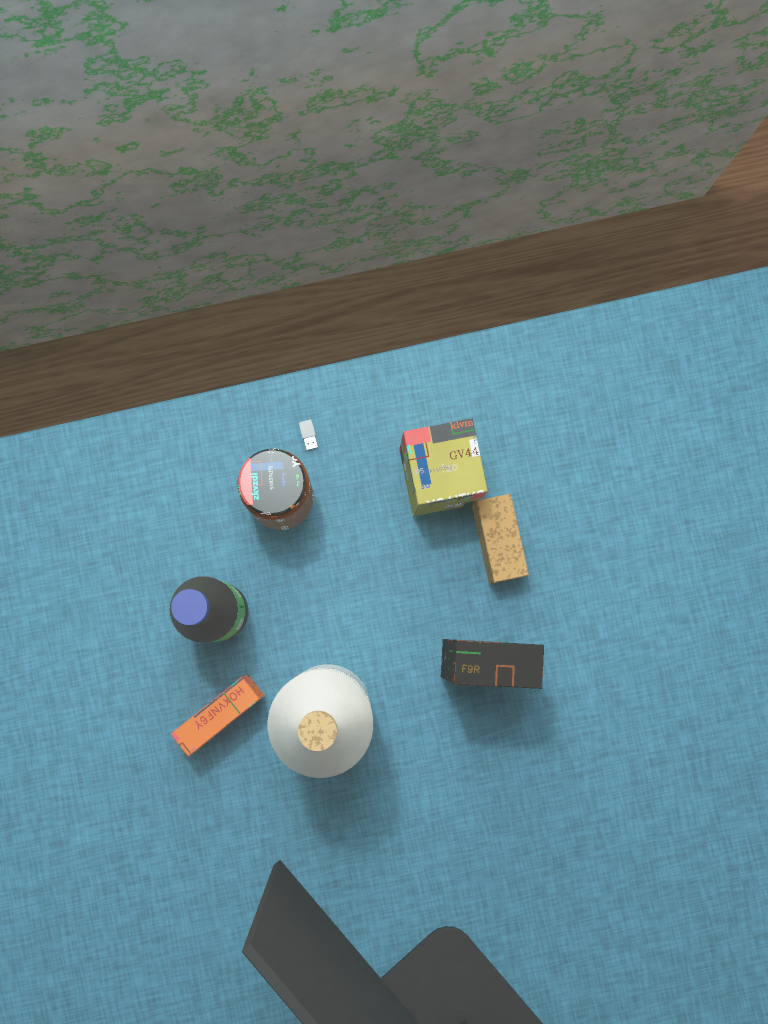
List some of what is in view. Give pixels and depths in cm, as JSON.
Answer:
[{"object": "USB stick", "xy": [308, 434], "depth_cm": 131.3}, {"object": "box", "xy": [217, 714], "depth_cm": 122.1}]

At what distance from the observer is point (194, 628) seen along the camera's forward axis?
1131 millimetres

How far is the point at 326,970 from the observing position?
102.4cm

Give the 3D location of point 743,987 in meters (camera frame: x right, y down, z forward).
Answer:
(0.359, 0.475, 1.278)

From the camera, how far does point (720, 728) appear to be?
1302 millimetres

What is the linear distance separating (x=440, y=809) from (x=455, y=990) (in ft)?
0.57

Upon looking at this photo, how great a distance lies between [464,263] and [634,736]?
98.5 centimetres

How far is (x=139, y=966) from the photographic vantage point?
1.27 m

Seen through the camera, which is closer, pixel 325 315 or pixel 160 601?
pixel 160 601

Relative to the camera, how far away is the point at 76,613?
1300 mm

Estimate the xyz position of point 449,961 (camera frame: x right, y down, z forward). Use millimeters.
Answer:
(65, 444, 1265)

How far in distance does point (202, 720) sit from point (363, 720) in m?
0.23

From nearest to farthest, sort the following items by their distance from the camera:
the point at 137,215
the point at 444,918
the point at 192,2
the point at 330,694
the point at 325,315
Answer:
the point at 330,694 → the point at 192,2 → the point at 444,918 → the point at 137,215 → the point at 325,315

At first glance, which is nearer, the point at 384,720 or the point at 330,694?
the point at 330,694

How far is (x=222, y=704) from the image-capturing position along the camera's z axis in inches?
48.13

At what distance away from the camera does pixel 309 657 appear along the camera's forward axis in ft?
4.27

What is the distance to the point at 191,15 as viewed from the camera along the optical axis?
3.690 feet

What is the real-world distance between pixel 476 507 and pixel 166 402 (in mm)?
338
